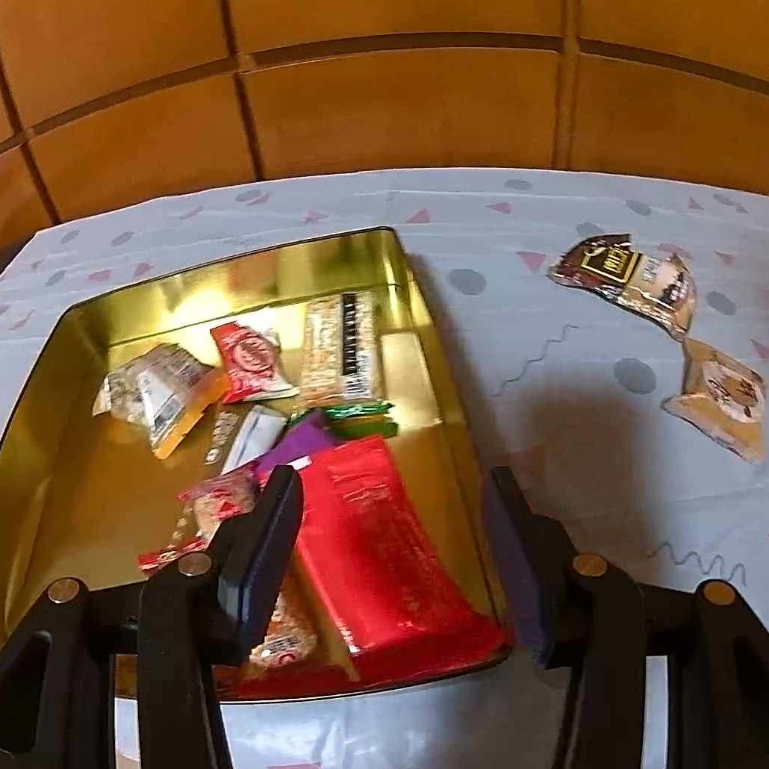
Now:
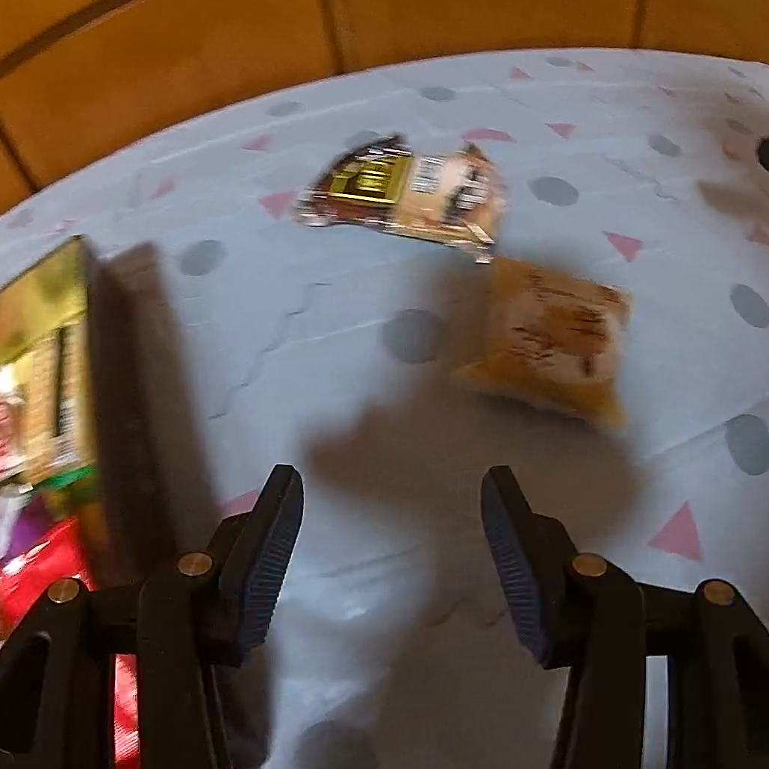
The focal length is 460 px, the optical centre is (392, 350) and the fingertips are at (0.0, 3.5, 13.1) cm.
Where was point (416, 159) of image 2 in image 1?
[643, 256]
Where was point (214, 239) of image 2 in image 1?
[478, 271]
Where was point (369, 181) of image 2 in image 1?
[611, 263]
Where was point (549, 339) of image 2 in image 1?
[726, 392]
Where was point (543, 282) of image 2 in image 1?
[719, 358]
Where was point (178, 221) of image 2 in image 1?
[440, 247]
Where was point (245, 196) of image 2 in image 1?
[500, 246]
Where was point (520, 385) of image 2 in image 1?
[708, 416]
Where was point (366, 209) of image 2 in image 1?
[603, 283]
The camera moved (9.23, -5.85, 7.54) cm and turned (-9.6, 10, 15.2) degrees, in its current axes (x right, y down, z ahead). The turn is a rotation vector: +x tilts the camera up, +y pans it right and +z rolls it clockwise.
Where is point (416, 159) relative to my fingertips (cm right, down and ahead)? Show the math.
In image 1: (643, 256)
Lens distortion: too large to triangulate
Estimated depth ~ 24.1 cm
Right of the camera ~ 1.4 cm
Down from the camera ~ -10.7 cm
From the fingertips = (right, down, depth) - fingertips = (1.4, -10.7, 24.1) - (0.0, 3.5, 13.1) = (1.4, -14.2, 11.0) cm
Between the fingers? no
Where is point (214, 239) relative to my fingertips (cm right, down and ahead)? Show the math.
In image 1: (478, 271)
Lens distortion: too large to triangulate
Estimated depth ~ 26.9 cm
Right of the camera ~ -11.2 cm
Down from the camera ~ -7.0 cm
From the fingertips = (right, down, depth) - fingertips = (-11.2, -7.0, 26.9) - (0.0, 3.5, 13.1) = (-11.2, -10.5, 13.8) cm
Between the fingers? no
